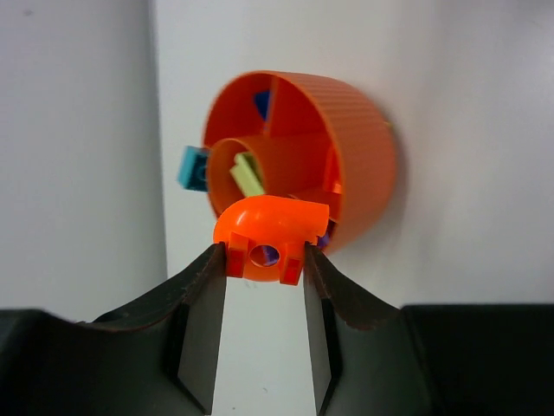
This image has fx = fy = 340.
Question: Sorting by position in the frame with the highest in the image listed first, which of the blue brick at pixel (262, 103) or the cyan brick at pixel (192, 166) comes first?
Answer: the blue brick

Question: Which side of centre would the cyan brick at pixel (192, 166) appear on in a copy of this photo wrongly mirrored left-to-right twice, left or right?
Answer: left

